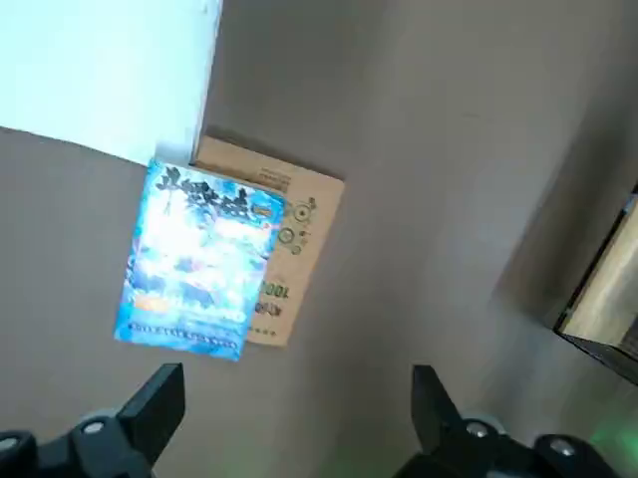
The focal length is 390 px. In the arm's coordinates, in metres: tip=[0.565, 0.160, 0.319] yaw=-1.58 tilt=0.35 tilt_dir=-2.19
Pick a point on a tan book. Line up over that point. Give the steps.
Tan book: pixel (299, 223)
Going straight down, the gripper lands at: (241, 211)
Offset right in the image ≈ 0.068 m
Offset up in the image ≈ -0.024 m
Image right, in the arm's axes = (cos(yaw), sin(yaw)) = (cos(-1.58), sin(-1.58)) = (-0.009, -1.000)
Image up, in the arm's axes = (-sin(yaw), cos(yaw)) = (1.000, -0.009)
Move = offset right × image right + offset up × image up = 0.068 × (-0.009, -1.000) + (-0.024) × (1.000, -0.009) = (-0.025, -0.068) m
Goal = tip + move = (0.565, 0.160) + (-0.025, -0.068) = (0.540, 0.092) m
Length of the move = √((-0.025)² + (-0.068)²) = 0.072 m
Lined up to begin with (within 0.02 m)? 0.072 ≥ 0.02, so no
